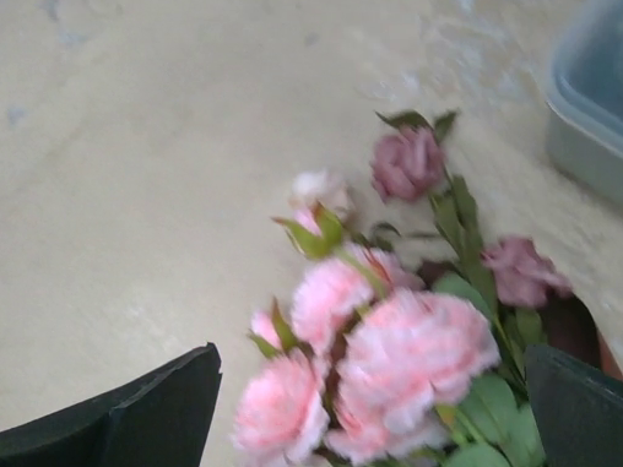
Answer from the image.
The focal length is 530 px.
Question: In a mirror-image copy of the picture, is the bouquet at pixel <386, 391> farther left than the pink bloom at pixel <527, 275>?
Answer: no

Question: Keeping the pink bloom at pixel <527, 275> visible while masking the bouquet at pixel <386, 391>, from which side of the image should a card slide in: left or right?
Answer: left

